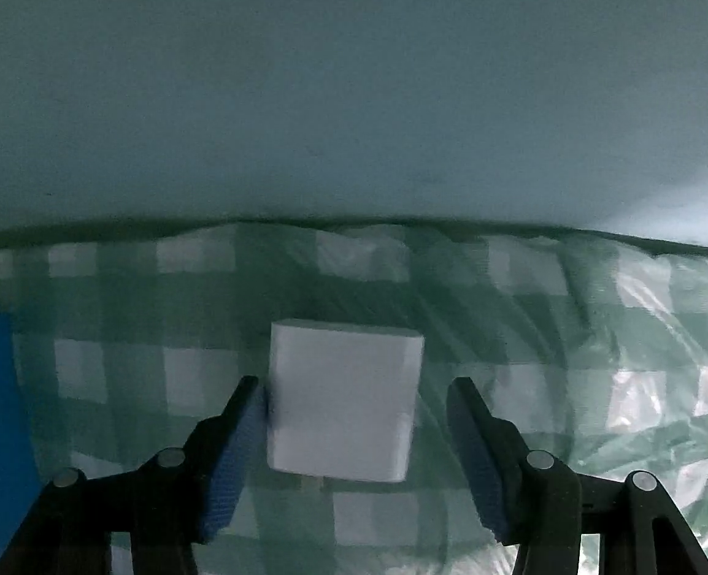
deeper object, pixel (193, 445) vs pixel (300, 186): Pixel (300, 186).
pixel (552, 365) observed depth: 13.0 centimeters.
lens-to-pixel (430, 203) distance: 11.2 centimeters.
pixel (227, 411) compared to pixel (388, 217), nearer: Pixel (227, 411).
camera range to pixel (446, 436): 13.2 centimeters.
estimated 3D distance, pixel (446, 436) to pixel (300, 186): 10.4 centimeters.
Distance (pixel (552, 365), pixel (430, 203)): 8.2 centimeters.
